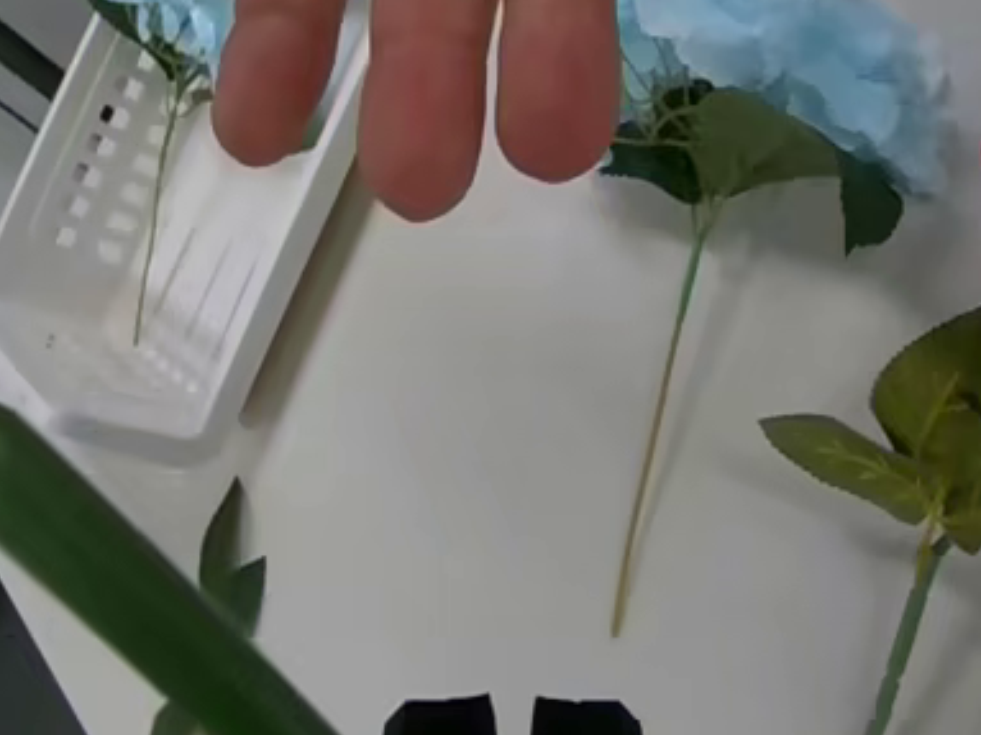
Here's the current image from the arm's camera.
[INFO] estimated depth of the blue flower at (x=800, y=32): 35 cm.
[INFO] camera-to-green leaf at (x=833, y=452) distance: 32 cm.
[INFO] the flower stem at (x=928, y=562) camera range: 31 cm.
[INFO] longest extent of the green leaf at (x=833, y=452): 5 cm.
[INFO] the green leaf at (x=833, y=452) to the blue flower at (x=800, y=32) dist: 14 cm.
